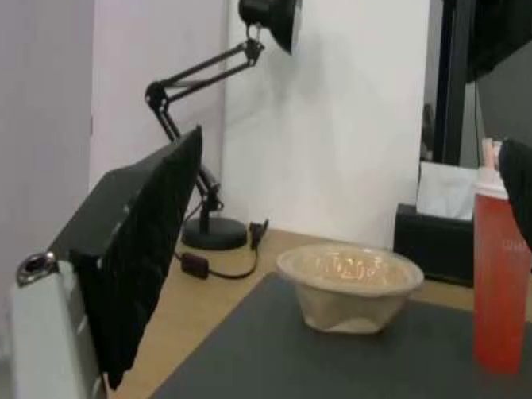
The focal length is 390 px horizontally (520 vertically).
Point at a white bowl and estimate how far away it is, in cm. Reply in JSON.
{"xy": [352, 288], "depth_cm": 49.9}
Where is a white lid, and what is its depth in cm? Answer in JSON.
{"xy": [487, 185], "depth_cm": 48.3}
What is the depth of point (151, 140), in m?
1.093
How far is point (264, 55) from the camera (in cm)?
104.2
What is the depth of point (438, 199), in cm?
84.2
